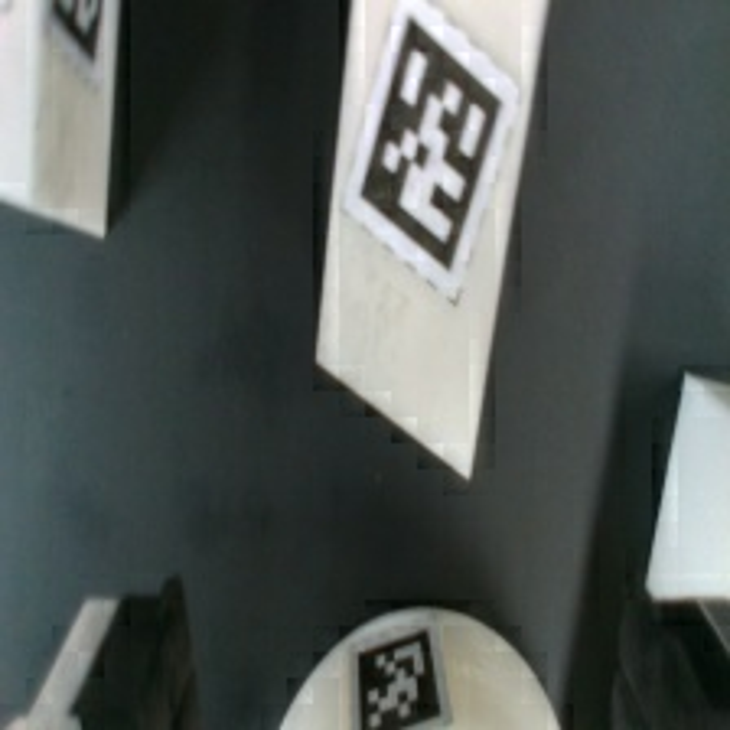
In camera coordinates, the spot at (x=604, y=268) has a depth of 13.9 centimeters.
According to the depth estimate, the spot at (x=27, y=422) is 13.7 centimeters from the camera.
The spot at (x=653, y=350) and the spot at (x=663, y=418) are 1.2 centimeters apart.
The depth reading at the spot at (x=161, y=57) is 12.4 centimeters.
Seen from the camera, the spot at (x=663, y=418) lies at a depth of 14.7 centimeters.
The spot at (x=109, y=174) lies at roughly 12.8 centimeters from the camera.
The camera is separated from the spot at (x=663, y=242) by 13.8 centimeters.
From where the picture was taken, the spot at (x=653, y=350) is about 14.3 centimeters away.
